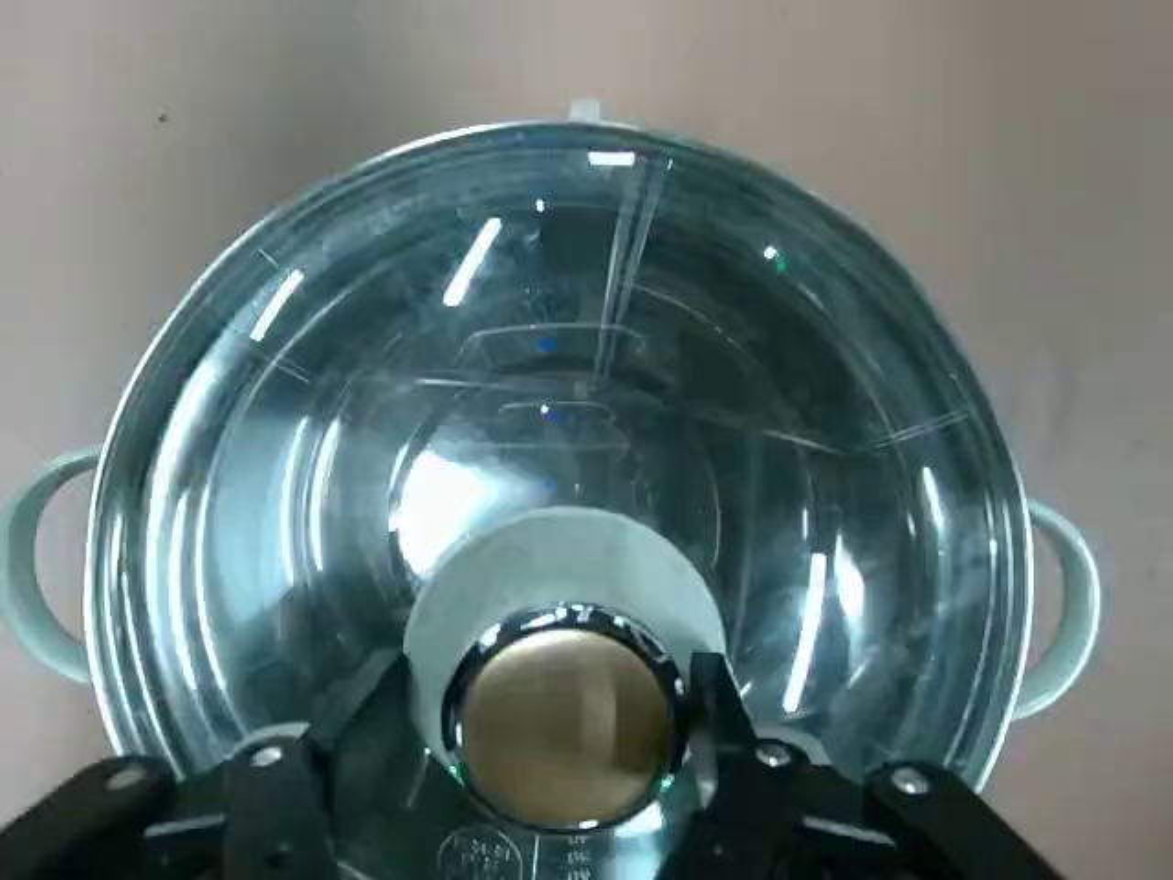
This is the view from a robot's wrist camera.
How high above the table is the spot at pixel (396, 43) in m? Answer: 0.000
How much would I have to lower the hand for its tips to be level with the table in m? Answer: 0.164
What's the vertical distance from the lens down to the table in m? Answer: 0.315
